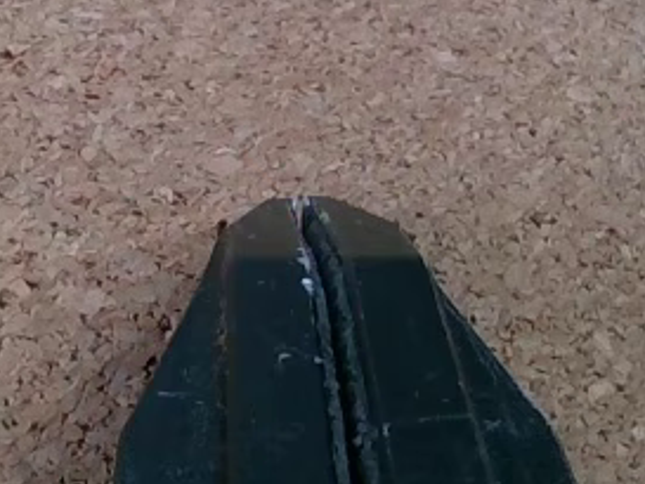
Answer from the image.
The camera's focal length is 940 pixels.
How much farther from the camera is pixel (124, 83) than pixel (320, 242)?
About 2.9 cm.
Is pixel (334, 475) more in the foreground than pixel (603, 296)?
Yes.
Quick one: depth of pixel (461, 50)?
About 13.5 cm.
How far is pixel (461, 50) away from pixel (348, 17)?
About 1.7 cm.
Camera distance of pixel (348, 17)?
About 13.5 cm.
At what distance from the camera does pixel (450, 289) appear?
About 11.1 cm.
